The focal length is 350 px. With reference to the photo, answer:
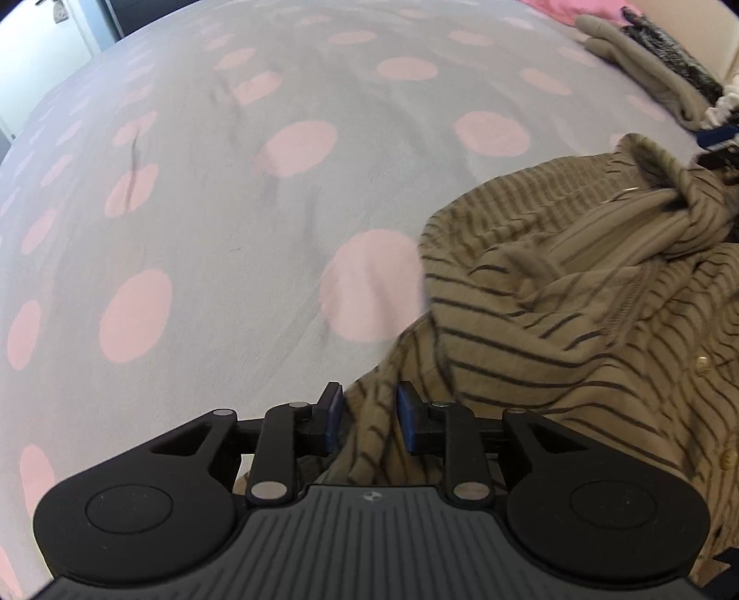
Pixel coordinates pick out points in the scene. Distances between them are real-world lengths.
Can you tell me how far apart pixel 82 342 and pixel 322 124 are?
27.4 cm

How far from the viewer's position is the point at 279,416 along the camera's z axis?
9.4 centimetres

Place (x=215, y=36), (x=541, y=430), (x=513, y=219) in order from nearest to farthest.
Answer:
(x=541, y=430)
(x=513, y=219)
(x=215, y=36)

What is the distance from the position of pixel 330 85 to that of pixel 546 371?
1.133 ft

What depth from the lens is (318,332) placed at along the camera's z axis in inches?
7.50

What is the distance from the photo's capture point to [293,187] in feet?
0.787

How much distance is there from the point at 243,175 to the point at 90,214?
18.7cm

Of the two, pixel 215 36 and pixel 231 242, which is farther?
pixel 215 36

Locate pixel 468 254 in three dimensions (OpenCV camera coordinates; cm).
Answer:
(5.2, -3.1, 18.1)

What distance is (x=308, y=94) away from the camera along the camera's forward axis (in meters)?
0.305

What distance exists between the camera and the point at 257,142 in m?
0.270

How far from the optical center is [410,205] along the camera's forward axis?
22.8cm

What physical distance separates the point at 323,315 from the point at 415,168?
0.136 meters

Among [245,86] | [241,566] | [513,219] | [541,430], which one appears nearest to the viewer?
[241,566]

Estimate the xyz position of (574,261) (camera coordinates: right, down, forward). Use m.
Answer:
(0.110, -0.027, 0.164)

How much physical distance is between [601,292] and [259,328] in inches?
7.28

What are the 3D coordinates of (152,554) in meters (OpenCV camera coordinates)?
(-0.036, 0.040, 0.037)

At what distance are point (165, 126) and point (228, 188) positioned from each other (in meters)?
0.191

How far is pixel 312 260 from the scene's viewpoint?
211 mm

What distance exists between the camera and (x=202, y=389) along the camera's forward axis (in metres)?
0.178

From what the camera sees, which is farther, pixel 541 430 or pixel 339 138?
pixel 339 138

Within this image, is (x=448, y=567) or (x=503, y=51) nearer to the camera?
(x=448, y=567)

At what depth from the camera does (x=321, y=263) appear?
0.210m
